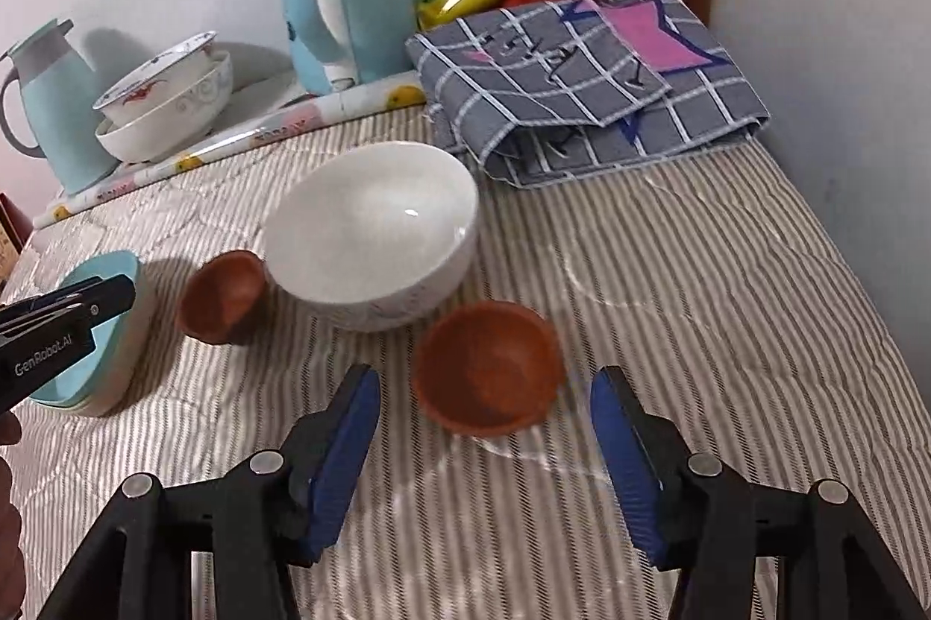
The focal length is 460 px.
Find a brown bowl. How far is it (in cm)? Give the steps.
Location: (486, 373)
Edges: (412, 368), (563, 368)
Apparent span = 563 - 412 = 151 px
True span ≈ 7.1 cm
Depth = focal length × true span / apparent span = 460 × 7.1 / 151 = 21.6 cm
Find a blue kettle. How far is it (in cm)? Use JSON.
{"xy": [346, 0], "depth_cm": 36.7}
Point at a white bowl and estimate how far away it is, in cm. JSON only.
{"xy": [371, 242], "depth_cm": 28.1}
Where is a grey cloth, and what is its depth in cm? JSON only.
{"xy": [574, 87], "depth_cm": 34.1}
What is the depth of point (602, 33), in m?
0.348
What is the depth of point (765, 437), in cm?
18.8
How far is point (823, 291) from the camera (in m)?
0.235
